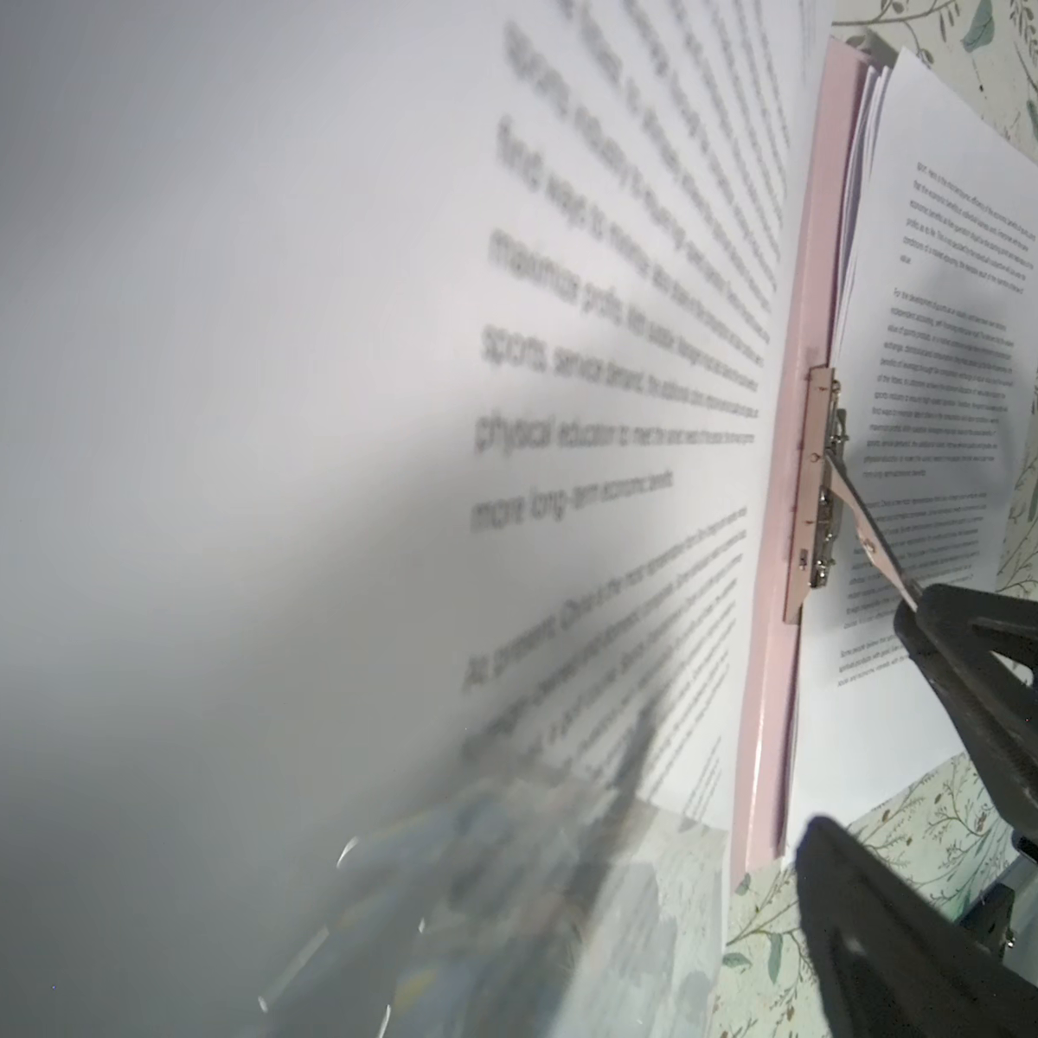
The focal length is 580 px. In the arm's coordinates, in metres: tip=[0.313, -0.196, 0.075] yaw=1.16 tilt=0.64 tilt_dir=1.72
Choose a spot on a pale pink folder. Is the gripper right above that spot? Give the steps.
Pale pink folder: pixel (769, 694)
Where the gripper would land: (371, 709)
Error right in the picture ≈ 0.167 m
Error up in the picture ≈ -0.036 m (measured in the arm's xy plane; from this camera angle, the point appears above the landing spot)
Picture right, in the arm's axes = (cos(yaw), sin(yaw)) = (cos(1.16), sin(1.16)) = (0.399, 0.917)
Picture up, in the arm's axes = (-sin(yaw), cos(yaw)) = (-0.917, 0.399)
Move = error right * picture right + error up * picture up = 0.167 * (0.399, 0.917) + (-0.036) * (-0.917, 0.399) = (0.100, 0.139) m
Goal = tip + move = (0.313, -0.196) + (0.100, 0.139) = (0.413, -0.057) m
Distance to move = sqrt(0.100^2 + 0.139^2) = 0.171 m
Lined up (within 0.02 m)? 0.171 >= 0.02, so no
